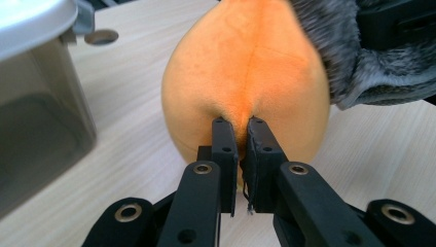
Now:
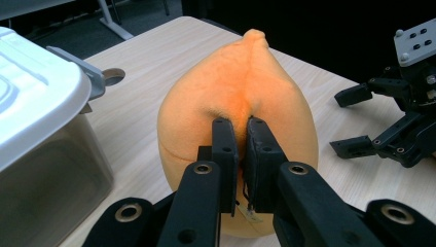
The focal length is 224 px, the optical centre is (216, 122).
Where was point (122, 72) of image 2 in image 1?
[115, 34]
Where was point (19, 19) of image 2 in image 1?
out of view
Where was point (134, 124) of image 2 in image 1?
[124, 85]
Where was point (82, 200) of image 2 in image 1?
[59, 152]
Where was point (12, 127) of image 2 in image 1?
out of view
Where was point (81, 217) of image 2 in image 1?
[57, 173]
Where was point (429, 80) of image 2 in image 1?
out of view
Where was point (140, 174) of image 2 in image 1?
[126, 135]
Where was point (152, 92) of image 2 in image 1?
[146, 56]
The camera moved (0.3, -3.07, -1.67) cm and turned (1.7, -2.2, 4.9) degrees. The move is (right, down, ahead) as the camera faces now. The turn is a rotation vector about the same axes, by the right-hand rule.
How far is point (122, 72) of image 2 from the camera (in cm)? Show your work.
Match in image 1: (115, 34)
Lens distortion: small
With the camera's turn undone = (115, 34) rotated by (-1.7, 2.2, -4.9) degrees = (120, 51)
Disparity in y = 51 - 72 = -21 px
Pixels from centre = 51 - 122 = -71 px
Depth = (focal length * move down - pixels from centre * move ahead) / disparity = (224 * (-3.07) - (-71) * (-1.67)) / (-21) = (-687.68 - 118.57) / (-21) = -806.25 / (-21) = 38.4 cm
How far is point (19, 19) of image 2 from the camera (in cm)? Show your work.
Match in image 1: out of view, so can't triangulate
Estimated depth ≈ 169.7 cm
